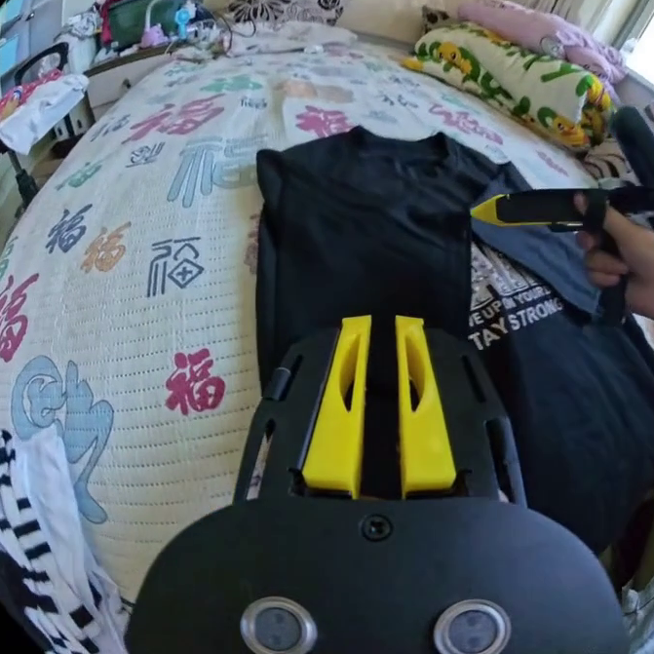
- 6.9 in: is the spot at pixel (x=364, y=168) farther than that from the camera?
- Yep
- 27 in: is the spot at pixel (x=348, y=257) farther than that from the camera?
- Nope
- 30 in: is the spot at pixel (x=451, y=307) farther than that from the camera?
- Nope
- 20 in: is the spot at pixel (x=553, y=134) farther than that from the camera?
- Yep
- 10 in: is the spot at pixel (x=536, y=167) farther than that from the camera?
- Yep
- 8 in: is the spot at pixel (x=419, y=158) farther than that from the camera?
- Yep
